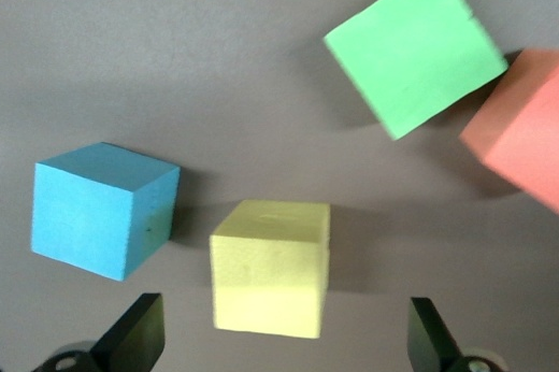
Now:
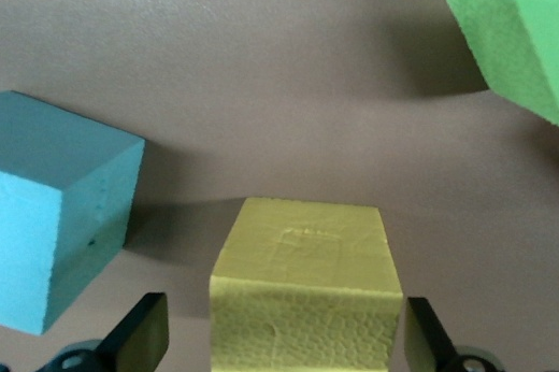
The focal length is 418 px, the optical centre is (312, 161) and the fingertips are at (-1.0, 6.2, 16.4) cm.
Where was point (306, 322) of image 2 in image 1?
[267, 262]
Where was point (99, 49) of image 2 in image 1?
[151, 114]
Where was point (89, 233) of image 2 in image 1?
[148, 222]
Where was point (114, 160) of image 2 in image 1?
[162, 178]
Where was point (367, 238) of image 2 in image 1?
[312, 218]
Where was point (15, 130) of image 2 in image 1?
[106, 163]
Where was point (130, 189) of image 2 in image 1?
[172, 196]
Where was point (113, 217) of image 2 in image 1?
[162, 213]
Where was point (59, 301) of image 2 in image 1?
[132, 261]
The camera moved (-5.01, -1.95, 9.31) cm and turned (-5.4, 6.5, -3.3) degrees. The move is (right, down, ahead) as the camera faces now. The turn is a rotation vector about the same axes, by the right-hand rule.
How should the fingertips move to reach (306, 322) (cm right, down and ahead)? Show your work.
Same point in image 1: (267, 262)
Lens distortion: small
Without the rotation = (267, 262) rotated by (5.4, -6.5, 3.3) degrees = (215, 219)
Disparity in y = 219 - 322 = -103 px
Pixels from centre = 219 - 161 = 58 px
Depth = (focal length * move down - pixels from centre * move ahead) / disparity = (418 * (-1.95) - 58 * 9.31) / (-103) = (-815.1 - 539.98) / (-103) = -1355.08 / (-103) = 13.2 cm
Right of the camera = (x - centre x) * depth / focal length = (306 - 312) * 13.2 / 418 = -0.2 cm
Down from the camera = (y - centre y) * depth / focal length = (322 - 161) * 13.2 / 418 = 5.1 cm
Offset = (right, down, depth) - fingertips = (-0.2, 5.1, 13.2) - (-1.0, 6.2, 16.4) = (0.8, -1.1, -3.2) cm
If I closed now, would that point be between the fingertips? maybe
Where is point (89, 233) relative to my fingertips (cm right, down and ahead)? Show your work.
Same point in image 1: (148, 222)
Lens distortion: small
Without the rotation = (148, 222) rotated by (5.4, -6.5, 3.3) degrees = (90, 173)
Disparity in y = 173 - 233 = -60 px
Pixels from centre = 173 - 161 = 12 px
Depth = (focal length * move down - pixels from centre * move ahead) / disparity = (418 * (-1.95) - 12 * 9.31) / (-60) = (-815.1 - 111.72) / (-60) = -926.82 / (-60) = 15.4 cm
Right of the camera = (x - centre x) * depth / focal length = (89 - 312) * 15.4 / 418 = -8.2 cm
Down from the camera = (y - centre y) * depth / focal length = (233 - 161) * 15.4 / 418 = 2.7 cm
Offset = (right, down, depth) - fingertips = (-8.2, 2.7, 15.4) - (-1.0, 6.2, 16.4) = (-7.2, -3.5, -1.0) cm
If I closed now, would that point be between the fingertips? no
